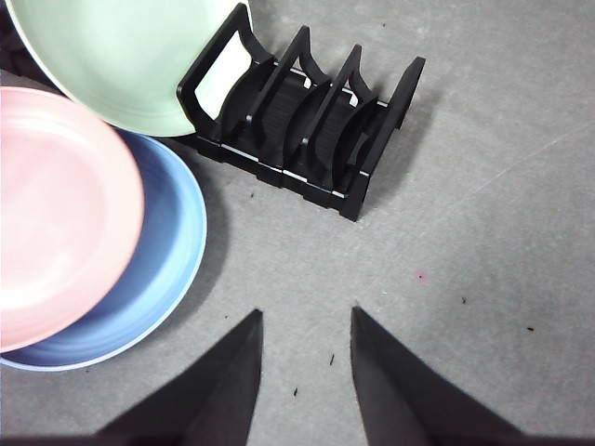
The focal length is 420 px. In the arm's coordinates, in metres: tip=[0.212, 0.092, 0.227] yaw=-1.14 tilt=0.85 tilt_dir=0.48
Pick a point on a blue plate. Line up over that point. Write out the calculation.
Blue plate: at (168, 242)
Where the gripper would land: (317, 392)
Gap right in the picture ≈ -0.122 m
Gap up in the picture ≈ 0.113 m
Picture right, in the arm's axes = (cos(yaw), sin(yaw)) = (cos(-1.14), sin(-1.14)) = (0.418, -0.909)
Picture up, in the arm's axes = (-sin(yaw), cos(yaw)) = (0.909, 0.418)
Move = gap right * picture right + gap up * picture up = -0.122 * (0.418, -0.909) + 0.113 * (0.909, 0.418) = (0.052, 0.158) m
Target = tip + move = (0.212, 0.092) + (0.052, 0.158) = (0.264, 0.250) m
Distance to move = sqrt(0.052^2 + 0.158^2) = 0.166 m
Lined up already (within 0.02 m)? 0.166 >= 0.02, so no
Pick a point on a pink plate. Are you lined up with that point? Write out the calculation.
Pink plate: at (56, 214)
Where the gripper would land: (317, 392)
Gap right in the picture ≈ -0.218 m
Gap up in the picture ≈ 0.136 m
Picture right, in the arm's axes = (cos(yaw), sin(yaw)) = (cos(-1.14), sin(-1.14)) = (0.418, -0.909)
Picture up, in the arm's axes = (-sin(yaw), cos(yaw)) = (0.909, 0.418)
Move = gap right * picture right + gap up * picture up = -0.218 * (0.418, -0.909) + 0.136 * (0.909, 0.418) = (0.033, 0.255) m
Target = tip + move = (0.212, 0.092) + (0.033, 0.255) = (0.245, 0.347) m
Distance to move = sqrt(0.033^2 + 0.255^2) = 0.257 m
Lined up (within 0.02 m)? 0.257 >= 0.02, so no
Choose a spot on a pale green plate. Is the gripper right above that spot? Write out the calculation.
Pale green plate: at (112, 56)
Where the gripper would land: (317, 392)
Gap right in the picture ≈ -0.163 m
Gap up in the picture ≈ 0.244 m
Picture right, in the arm's axes = (cos(yaw), sin(yaw)) = (cos(-1.14), sin(-1.14)) = (0.418, -0.909)
Picture up, in the arm's axes = (-sin(yaw), cos(yaw)) = (0.909, 0.418)
Move = gap right * picture right + gap up * picture up = -0.163 * (0.418, -0.909) + 0.244 * (0.909, 0.418) = (0.154, 0.250) m
Target = tip + move = (0.212, 0.092) + (0.154, 0.250) = (0.366, 0.342) m
Distance to move = sqrt(0.154^2 + 0.250^2) = 0.294 m
Lined up (within 0.02 m)? 0.294 >= 0.02, so no
